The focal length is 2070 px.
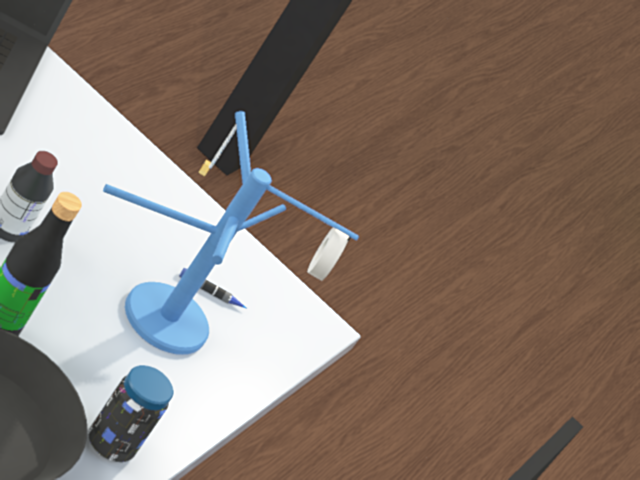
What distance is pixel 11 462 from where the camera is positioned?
2.341 metres

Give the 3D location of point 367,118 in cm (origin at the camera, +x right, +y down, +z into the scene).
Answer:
(10.8, -27.7, 472.3)

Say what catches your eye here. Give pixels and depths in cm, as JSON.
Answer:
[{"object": "marker", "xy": [218, 292], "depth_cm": 272.3}]

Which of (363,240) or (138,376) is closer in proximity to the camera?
(138,376)

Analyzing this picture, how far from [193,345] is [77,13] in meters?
1.959

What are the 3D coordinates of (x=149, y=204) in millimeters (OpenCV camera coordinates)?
(-206, -43, 2507)

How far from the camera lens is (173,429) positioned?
8.254ft

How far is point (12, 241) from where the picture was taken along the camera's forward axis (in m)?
2.608

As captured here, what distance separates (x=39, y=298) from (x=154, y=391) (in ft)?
0.586

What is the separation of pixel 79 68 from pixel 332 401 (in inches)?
36.07

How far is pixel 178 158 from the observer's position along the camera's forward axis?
4.259 m

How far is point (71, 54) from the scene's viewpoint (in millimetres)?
4328

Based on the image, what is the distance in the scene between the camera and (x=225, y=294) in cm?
272.5

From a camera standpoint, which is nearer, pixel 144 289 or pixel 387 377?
pixel 144 289

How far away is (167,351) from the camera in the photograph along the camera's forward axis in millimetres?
2603

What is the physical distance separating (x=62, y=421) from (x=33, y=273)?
17.7 cm

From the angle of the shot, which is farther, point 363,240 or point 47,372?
point 363,240

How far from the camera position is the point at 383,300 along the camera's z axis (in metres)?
4.266
